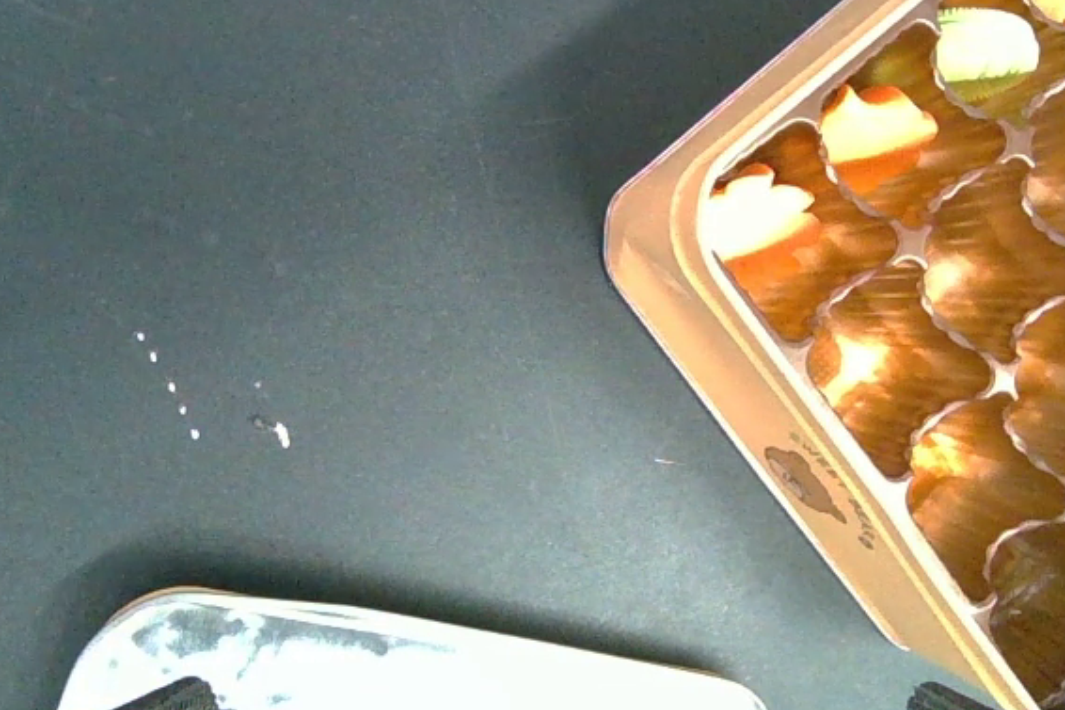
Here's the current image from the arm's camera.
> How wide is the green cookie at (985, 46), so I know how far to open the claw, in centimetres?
about 1.8 cm
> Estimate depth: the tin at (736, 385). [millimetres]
about 212 mm
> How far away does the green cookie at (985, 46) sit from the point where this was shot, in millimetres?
about 219 mm
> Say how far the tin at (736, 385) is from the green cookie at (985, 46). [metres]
about 0.113 m
